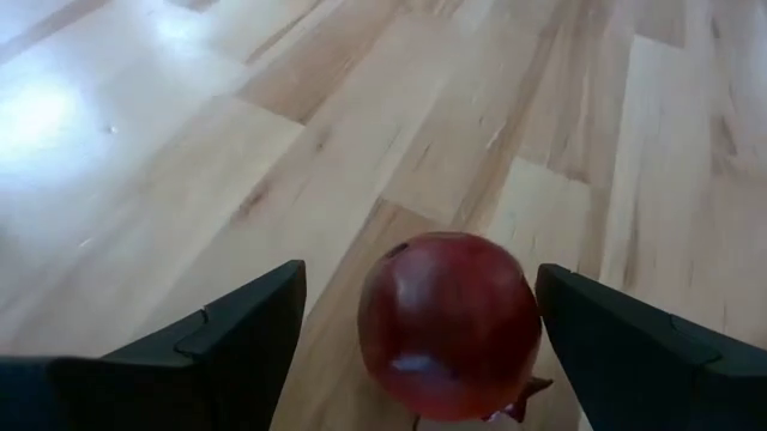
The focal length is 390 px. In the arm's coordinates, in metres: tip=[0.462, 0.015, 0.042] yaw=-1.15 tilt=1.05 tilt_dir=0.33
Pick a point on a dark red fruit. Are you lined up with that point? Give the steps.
Dark red fruit: pixel (450, 323)
Going straight down, the gripper lands at: (421, 286)
Gap right in the image ≈ 0.003 m
Gap up in the image ≈ -0.019 m
Image right, in the arm's axes = (cos(yaw), sin(yaw)) = (cos(-1.15), sin(-1.15)) = (0.408, -0.913)
Image up, in the arm's axes = (-sin(yaw), cos(yaw)) = (0.913, 0.408)
Move = gap right × image right + gap up × image up = 0.003 × (0.408, -0.913) + (-0.019) × (0.913, 0.408) = (-0.016, -0.010) m
New position = tip + move = (0.462, 0.015) + (-0.016, -0.010) = (0.446, 0.005) m
Length of the move = √((-0.016)² + (-0.010)²) = 0.019 m
Lined up (within 0.02 m)? 0.019 < 0.02, so yes
